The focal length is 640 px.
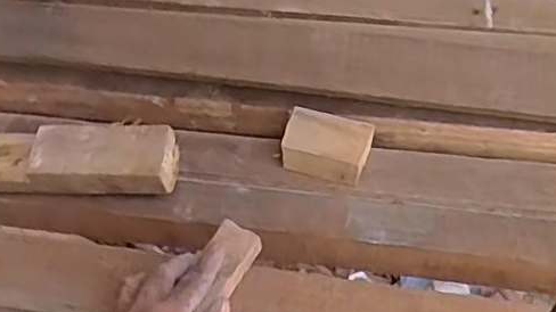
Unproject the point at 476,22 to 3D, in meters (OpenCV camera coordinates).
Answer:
(0.221, -0.149, 0.730)

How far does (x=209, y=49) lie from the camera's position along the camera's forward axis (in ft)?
2.14

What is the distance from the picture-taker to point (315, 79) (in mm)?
640

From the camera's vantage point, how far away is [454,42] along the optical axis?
2.059 feet

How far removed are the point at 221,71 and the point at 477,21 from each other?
0.975 ft

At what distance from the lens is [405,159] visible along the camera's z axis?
0.68m

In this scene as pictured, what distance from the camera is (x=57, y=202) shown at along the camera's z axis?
0.64 m

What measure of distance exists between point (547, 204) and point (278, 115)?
28.5 centimetres

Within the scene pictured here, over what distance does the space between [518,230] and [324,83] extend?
0.23m

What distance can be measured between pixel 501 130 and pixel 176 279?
1.210 feet

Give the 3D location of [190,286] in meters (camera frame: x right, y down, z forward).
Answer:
(-0.067, 0.100, 0.492)

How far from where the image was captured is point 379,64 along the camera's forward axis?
2.054 ft

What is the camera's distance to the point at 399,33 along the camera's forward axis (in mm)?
628

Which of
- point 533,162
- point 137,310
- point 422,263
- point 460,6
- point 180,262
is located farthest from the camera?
point 460,6

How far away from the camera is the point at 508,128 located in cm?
66.7

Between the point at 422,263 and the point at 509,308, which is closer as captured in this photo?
the point at 509,308

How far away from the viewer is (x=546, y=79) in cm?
62.4

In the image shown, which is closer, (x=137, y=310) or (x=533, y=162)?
(x=137, y=310)

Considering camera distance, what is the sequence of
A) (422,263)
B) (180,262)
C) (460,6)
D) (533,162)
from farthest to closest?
(460,6)
(533,162)
(422,263)
(180,262)

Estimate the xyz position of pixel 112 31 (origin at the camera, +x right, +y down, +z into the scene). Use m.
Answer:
(-0.173, -0.130, 0.668)

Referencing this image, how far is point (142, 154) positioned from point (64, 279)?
0.14m

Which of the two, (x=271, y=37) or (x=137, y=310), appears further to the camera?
(x=271, y=37)

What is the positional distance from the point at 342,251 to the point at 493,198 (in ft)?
0.55
